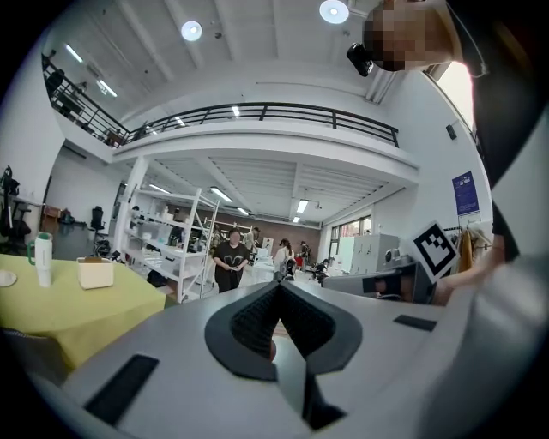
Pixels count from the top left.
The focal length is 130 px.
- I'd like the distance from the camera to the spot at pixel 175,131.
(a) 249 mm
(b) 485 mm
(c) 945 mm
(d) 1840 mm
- (d) 1840 mm
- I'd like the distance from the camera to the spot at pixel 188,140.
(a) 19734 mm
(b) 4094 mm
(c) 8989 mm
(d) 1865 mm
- (d) 1865 mm
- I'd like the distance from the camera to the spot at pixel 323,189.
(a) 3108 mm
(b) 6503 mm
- (a) 3108 mm
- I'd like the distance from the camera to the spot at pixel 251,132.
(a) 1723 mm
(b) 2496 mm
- (a) 1723 mm
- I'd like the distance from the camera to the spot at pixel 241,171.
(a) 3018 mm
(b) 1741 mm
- (a) 3018 mm
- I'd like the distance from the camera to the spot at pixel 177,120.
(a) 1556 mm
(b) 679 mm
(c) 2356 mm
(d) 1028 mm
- (c) 2356 mm
